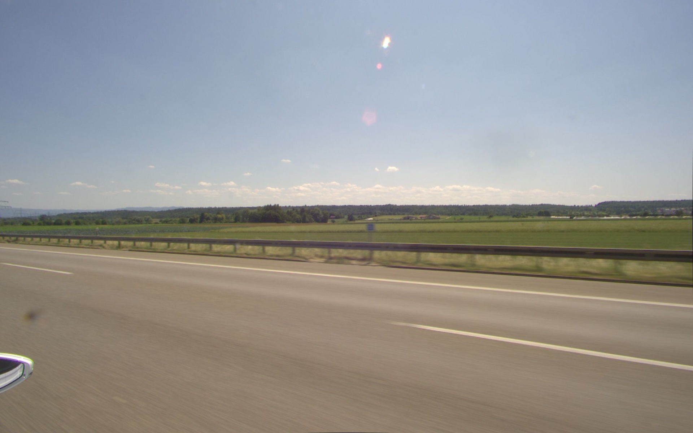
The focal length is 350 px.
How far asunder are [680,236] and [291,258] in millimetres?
51522

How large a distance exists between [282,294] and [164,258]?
1148 centimetres

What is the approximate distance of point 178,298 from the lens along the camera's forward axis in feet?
24.3

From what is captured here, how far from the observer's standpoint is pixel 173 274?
11.3 m

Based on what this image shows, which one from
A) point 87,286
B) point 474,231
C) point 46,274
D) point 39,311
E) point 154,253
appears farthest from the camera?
point 474,231

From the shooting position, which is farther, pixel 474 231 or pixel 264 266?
pixel 474 231

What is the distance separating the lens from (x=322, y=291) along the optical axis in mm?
8321

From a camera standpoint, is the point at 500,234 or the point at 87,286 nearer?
the point at 87,286

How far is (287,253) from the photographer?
1645 centimetres

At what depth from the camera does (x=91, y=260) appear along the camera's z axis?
15768 mm

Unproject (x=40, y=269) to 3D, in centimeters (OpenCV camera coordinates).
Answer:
(-1089, 158, 1259)

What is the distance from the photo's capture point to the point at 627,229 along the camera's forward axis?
5484cm

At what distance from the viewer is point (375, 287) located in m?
8.75

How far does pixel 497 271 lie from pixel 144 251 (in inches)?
772

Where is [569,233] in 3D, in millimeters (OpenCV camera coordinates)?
(33121, 1513, 52792)

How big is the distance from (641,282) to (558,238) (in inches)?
1611

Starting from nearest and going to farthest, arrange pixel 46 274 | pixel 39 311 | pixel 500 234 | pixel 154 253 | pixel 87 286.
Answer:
pixel 39 311 → pixel 87 286 → pixel 46 274 → pixel 154 253 → pixel 500 234

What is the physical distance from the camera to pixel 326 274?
1128cm

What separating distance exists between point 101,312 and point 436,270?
9.27 metres

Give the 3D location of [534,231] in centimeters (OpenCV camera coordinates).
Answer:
(3178, 128, 6016)

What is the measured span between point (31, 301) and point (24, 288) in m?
2.25

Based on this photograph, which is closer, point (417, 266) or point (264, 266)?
point (417, 266)

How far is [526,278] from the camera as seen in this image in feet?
34.2
